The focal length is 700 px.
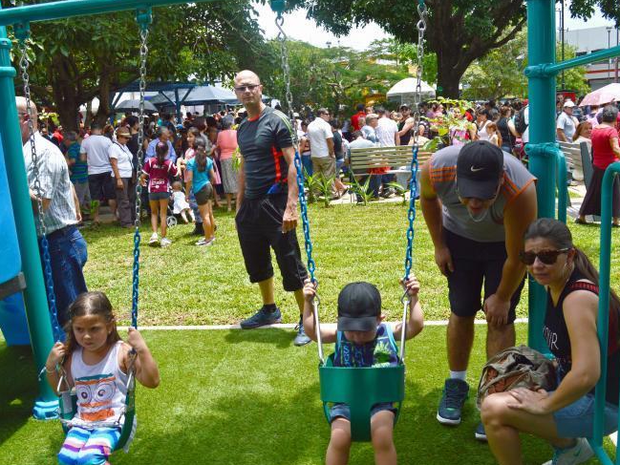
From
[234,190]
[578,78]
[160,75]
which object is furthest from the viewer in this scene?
[578,78]

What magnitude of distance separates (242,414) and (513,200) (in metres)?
2.14

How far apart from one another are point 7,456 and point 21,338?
1.67 m

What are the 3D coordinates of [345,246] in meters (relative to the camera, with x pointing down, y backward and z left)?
(0.18, -9.06, -0.46)

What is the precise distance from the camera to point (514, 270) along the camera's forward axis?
345 centimetres

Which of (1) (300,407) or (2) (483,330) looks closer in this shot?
(1) (300,407)

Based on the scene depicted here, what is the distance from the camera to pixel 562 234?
277 cm

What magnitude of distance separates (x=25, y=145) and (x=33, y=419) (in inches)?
70.1

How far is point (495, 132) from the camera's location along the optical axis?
12928 millimetres

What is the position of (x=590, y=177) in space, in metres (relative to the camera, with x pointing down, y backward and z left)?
(-0.81, -10.30, -4.10)

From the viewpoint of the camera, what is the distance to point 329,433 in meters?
4.01

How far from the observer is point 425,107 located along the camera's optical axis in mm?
20674

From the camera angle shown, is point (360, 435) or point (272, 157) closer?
point (360, 435)

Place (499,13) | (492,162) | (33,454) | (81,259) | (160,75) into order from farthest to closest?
(499,13) → (160,75) → (81,259) → (33,454) → (492,162)

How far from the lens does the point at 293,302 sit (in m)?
6.80

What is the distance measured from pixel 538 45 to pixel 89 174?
1019cm

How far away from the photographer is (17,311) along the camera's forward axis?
5291mm

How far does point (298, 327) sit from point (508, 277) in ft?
8.14

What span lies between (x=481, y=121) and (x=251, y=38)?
5.29m

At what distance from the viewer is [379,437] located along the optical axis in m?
3.07

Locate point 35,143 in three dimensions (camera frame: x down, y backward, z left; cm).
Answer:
(-56, -439, 172)

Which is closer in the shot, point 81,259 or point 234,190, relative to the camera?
point 81,259

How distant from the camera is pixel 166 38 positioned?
13308 millimetres
